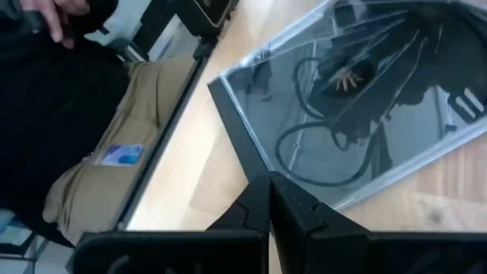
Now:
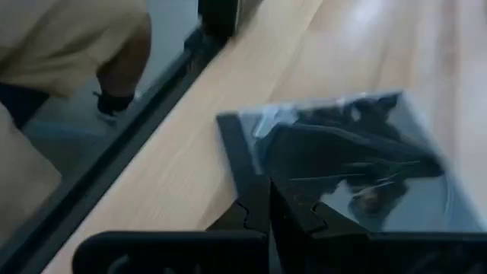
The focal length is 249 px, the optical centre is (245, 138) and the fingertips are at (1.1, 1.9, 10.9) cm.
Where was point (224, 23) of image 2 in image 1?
[207, 29]
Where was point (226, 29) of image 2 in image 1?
[214, 33]
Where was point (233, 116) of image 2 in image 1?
[218, 79]
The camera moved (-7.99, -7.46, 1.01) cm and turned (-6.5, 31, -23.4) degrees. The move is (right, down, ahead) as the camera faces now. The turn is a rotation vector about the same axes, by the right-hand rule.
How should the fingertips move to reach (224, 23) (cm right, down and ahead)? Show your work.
Match in image 1: (207, 29)
Lens distortion: small
Corrected for the turn = (207, 29) rotated by (6.5, -31, 23.4) degrees = (111, -76)
Shift in x = 111 − 224 = -113 px
Pixels from centre = 111 − 245 = -134 px
Depth = (focal length × move right − pixels from centre × move ahead) / shift = (249 × (-7.99) − (-134) × 1.01) / (-113) = (-1989.51 − (-135.34)) / (-113) = -1854.17 / (-113) = 16.4 cm
Right of the camera = (x − centre x) × depth / focal length = (224 − 245) × 16.4 / 249 = -1.4 cm
Down from the camera = (y − centre y) × depth / focal length = (23 − 138) × 16.4 / 249 = -7.6 cm
From the fingertips = (right, down, depth) − fingertips = (-1.4, -7.6, 16.4) − (1.1, 1.9, 10.9) = (-2.5, -9.5, 5.5) cm
Between the fingers? no
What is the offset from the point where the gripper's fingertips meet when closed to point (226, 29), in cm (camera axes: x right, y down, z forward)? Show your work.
Match in image 1: (214, 33)
Lens distortion: small
Corrected for the turn = (214, 33) rotated by (6.5, -31, 23.4) degrees = (118, -64)
Shift in x = 118 − 226 = -108 px
Pixels from centre = 118 − 245 = -127 px
Depth = (focal length × move right − pixels from centre × move ahead) / shift = (249 × (-7.99) − (-127) × 1.01) / (-108) = (-1989.51 − (-128.27)) / (-108) = -1861.24 / (-108) = 17.2 cm
Right of the camera = (x − centre x) × depth / focal length = (226 − 245) × 17.2 / 249 = -1.3 cm
Down from the camera = (y − centre y) × depth / focal length = (29 − 138) × 17.2 / 249 = -7.5 cm
From the fingertips = (right, down, depth) − fingertips = (-1.3, -7.5, 17.2) − (1.1, 1.9, 10.9) = (-2.4, -9.4, 6.3) cm
Between the fingers? no
